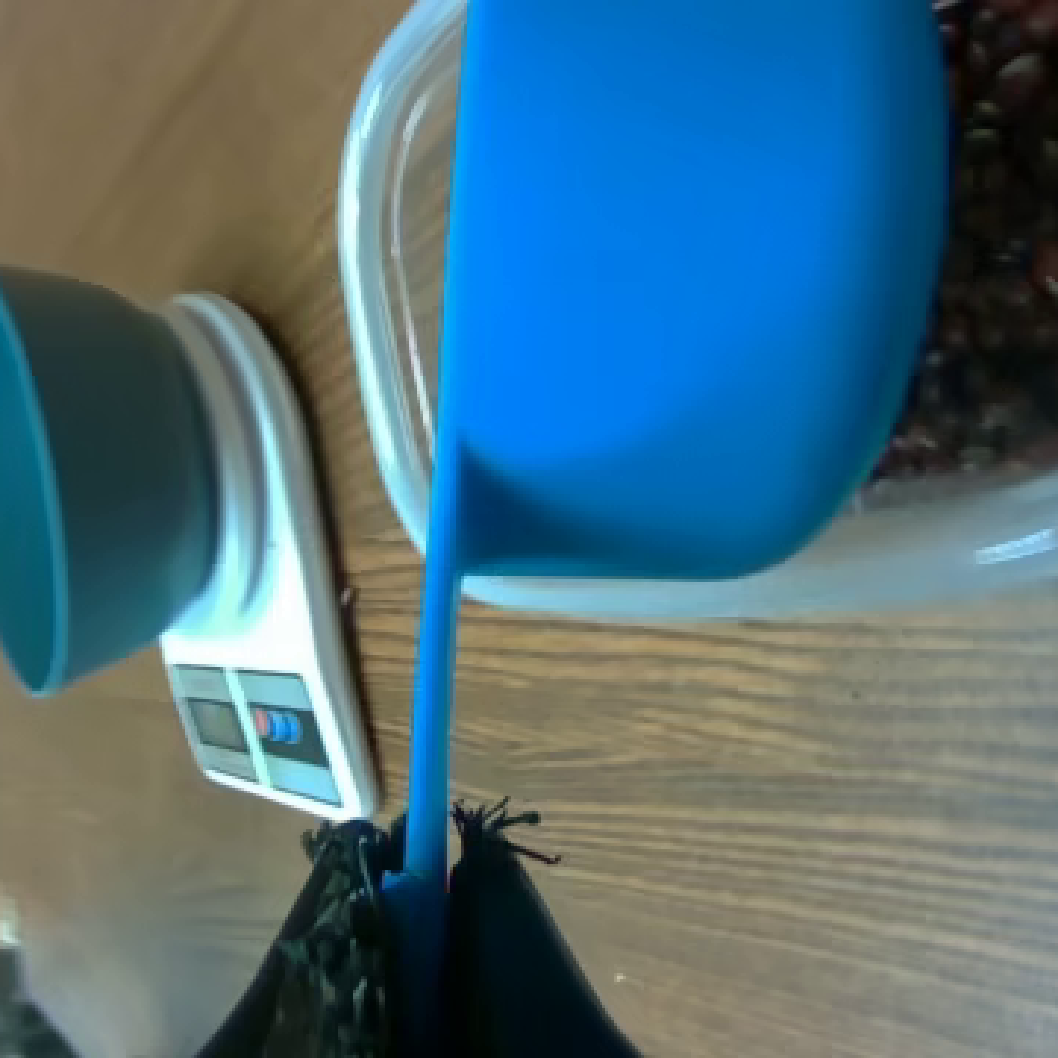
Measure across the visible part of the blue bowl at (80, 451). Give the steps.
Physical span ≈ 13.8 cm
Opposite edges: (42, 275), (122, 657)
Span in pixels = √((122 - 42)² + (657 - 275)²) = 390 px
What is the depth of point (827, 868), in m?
0.217
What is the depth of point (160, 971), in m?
0.637
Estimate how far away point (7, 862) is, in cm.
101.5
